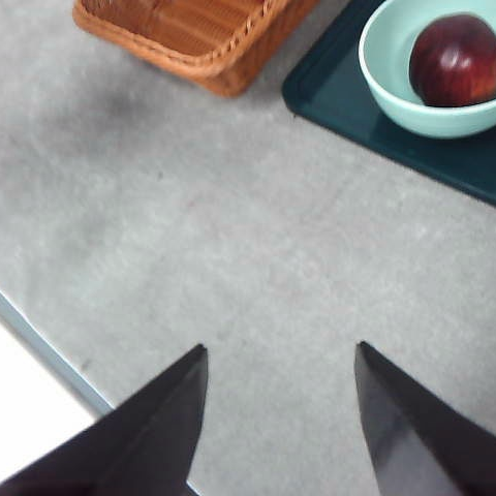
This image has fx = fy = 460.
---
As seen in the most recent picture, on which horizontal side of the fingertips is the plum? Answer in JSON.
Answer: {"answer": "right"}
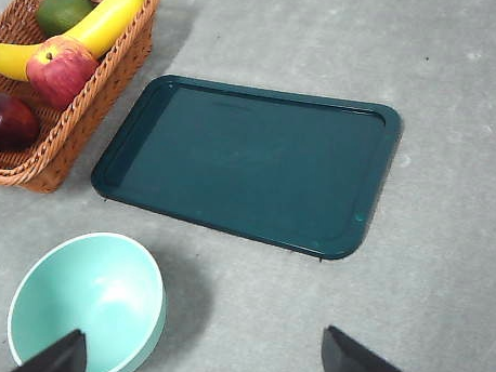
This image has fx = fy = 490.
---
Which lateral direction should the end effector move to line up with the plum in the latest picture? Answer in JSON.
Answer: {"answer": "left"}
